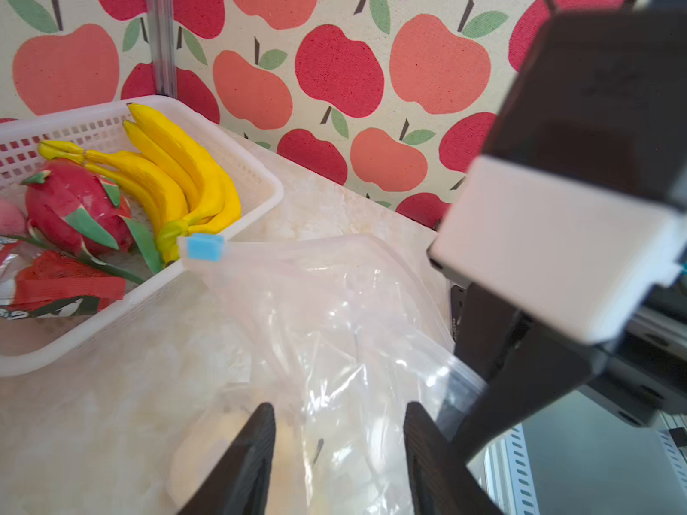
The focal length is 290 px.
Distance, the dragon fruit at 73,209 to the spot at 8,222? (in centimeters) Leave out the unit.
6.3
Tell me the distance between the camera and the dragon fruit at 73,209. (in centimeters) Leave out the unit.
31.4
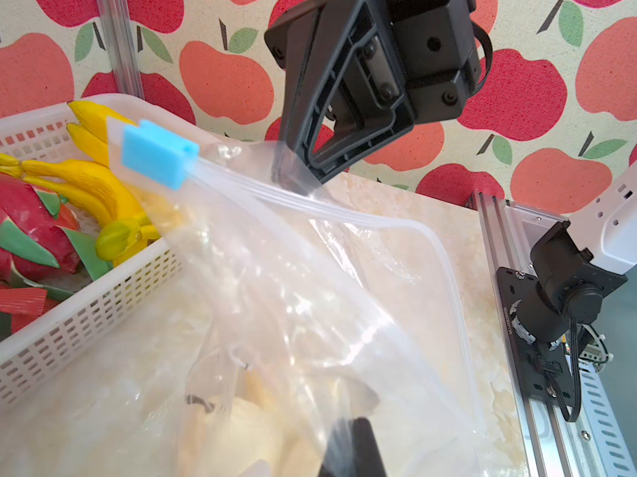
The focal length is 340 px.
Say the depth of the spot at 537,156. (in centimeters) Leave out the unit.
60.8
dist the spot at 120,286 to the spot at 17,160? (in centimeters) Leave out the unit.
20.7
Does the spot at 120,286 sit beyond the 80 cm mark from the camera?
no
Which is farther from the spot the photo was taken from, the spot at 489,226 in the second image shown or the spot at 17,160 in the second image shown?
spot at 489,226 in the second image shown
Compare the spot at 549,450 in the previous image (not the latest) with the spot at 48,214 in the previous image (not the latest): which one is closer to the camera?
spot at 48,214 in the previous image (not the latest)
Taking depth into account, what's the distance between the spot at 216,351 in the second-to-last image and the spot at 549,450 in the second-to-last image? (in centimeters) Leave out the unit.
52.9
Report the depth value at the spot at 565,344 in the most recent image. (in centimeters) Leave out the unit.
42.1
